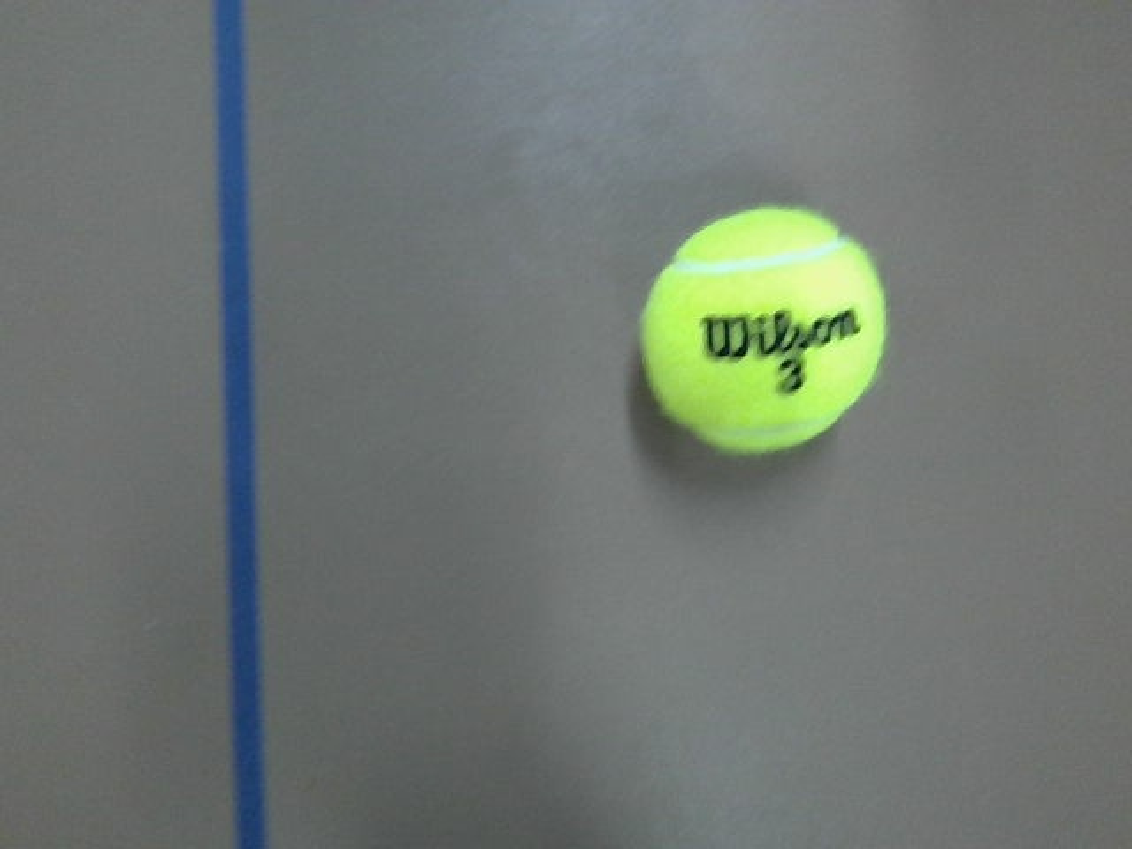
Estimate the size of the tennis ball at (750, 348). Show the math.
Physical size ~ 6.8 cm
Endpoints: (692, 429), (837, 230)
Size in pixels = sqrt((837 - 692)**2 + (429 - 230)**2) = 246 px
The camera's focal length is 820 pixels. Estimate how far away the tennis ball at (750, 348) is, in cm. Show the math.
Depth = focal length * physical size / size in pixels = 820 * 6.8 / 246 = 22.7 cm
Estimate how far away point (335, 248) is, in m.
0.272
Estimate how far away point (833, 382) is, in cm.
22.1
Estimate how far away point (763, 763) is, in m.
0.270
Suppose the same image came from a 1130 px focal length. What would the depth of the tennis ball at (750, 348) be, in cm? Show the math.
Depth = focal length * physical size / size in pixels = 1130 * 6.8 / 246 = 31.2 cm
